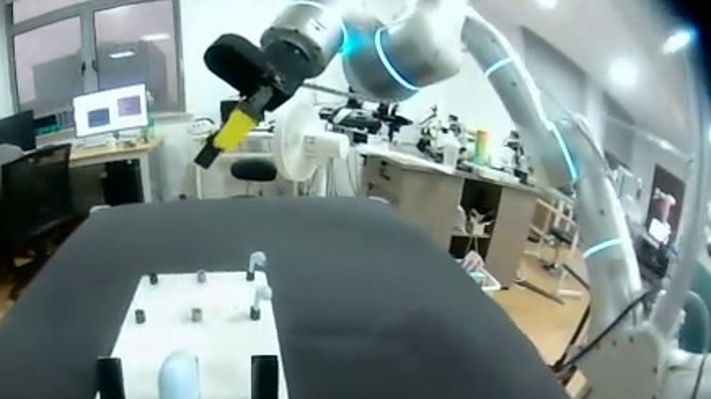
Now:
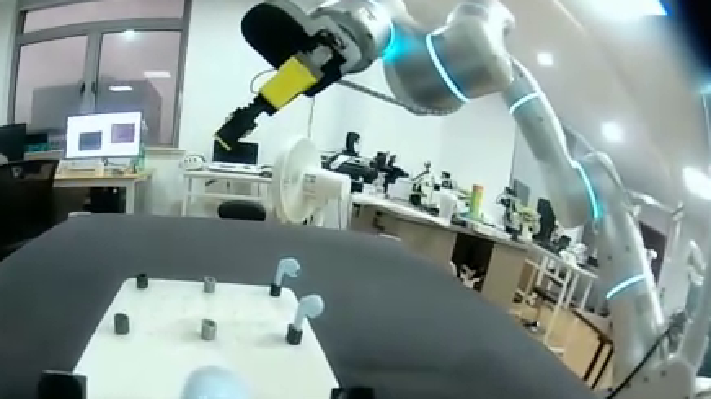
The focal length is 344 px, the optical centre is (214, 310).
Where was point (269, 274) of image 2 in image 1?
[246, 262]
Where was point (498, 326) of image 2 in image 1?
[446, 289]
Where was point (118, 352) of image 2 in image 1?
[139, 337]
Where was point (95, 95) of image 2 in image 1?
[97, 72]
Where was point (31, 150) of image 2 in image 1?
[42, 133]
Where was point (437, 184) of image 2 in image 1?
[445, 128]
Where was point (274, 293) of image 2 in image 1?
[249, 278]
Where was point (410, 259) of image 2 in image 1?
[389, 224]
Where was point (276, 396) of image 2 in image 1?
[235, 359]
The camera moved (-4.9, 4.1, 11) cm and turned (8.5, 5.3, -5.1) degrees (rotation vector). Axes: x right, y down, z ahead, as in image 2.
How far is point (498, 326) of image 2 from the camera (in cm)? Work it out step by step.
Match in image 1: (446, 289)
Lens distortion: too large to triangulate
Depth by eye ≈ 30.7 cm
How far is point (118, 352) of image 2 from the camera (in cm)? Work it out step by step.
Match in image 1: (139, 337)
Lens distortion: small
With the camera's turn undone = (139, 337) rotated by (-8.5, -5.3, 5.1) degrees = (98, 382)
Parallax in y = 382 - 352 = 30 px
Pixels from centre = 382 - 310 = 72 px
Depth = (focal length · move down - pixels from centre · move ahead) / parallax = (344 · 4.1 - 72 · 11) / 30 = (1410.4 - 792) / 30 = 618.4 / 30 = 20.6 cm
